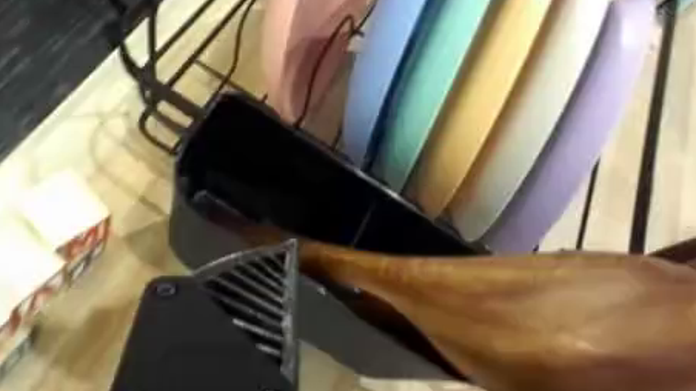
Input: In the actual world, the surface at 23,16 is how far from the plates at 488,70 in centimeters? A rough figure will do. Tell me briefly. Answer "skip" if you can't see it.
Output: That's roughly 132 cm.
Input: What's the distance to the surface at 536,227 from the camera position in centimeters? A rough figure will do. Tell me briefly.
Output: It's roughly 31 cm from the lens.
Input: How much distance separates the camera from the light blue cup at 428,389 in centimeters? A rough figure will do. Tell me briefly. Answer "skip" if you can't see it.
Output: skip
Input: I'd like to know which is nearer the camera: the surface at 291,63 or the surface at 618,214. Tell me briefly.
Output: Looks like the surface at 291,63.
